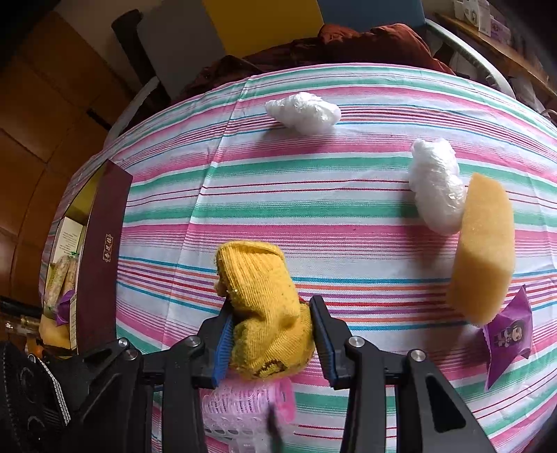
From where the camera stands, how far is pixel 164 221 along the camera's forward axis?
0.204 meters

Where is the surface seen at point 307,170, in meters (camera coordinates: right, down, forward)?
(0.029, -0.061, 0.172)

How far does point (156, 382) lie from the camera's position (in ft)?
0.202

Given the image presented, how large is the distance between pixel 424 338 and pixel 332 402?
0.072 meters

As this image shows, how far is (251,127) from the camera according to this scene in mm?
214

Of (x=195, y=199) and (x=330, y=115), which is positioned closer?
(x=330, y=115)

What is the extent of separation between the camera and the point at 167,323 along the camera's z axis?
0.528 feet

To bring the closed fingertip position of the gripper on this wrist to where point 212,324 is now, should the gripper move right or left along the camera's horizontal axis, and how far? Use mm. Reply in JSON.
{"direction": "left", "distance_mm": 28}

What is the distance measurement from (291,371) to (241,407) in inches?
1.40

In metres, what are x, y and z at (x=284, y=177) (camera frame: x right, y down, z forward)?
(0.010, -0.056, 0.176)

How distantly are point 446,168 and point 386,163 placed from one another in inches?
2.26

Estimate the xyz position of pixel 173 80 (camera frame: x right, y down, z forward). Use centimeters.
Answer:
(-46.1, -75.1, 69.3)

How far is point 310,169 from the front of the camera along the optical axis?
171 mm

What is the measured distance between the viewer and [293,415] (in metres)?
0.107

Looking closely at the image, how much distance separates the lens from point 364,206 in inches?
5.77

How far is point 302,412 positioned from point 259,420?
0.040m

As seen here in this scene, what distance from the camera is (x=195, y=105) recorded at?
0.288 metres

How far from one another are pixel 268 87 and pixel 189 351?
1.005 feet

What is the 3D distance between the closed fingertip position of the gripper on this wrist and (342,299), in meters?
0.043

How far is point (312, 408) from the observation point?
10.8 cm

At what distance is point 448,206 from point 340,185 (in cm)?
8.5

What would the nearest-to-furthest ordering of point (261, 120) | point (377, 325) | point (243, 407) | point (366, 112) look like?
1. point (243, 407)
2. point (377, 325)
3. point (366, 112)
4. point (261, 120)

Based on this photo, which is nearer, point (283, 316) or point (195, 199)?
point (283, 316)

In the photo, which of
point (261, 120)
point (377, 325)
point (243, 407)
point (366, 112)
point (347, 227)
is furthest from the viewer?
point (261, 120)

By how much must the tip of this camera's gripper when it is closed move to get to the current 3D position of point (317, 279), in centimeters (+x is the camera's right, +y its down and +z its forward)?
(2.8, -1.2, 1.1)

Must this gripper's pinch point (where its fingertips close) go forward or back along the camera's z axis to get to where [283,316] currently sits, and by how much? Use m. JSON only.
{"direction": "back", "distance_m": 0.037}

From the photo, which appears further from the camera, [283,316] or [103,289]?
[103,289]
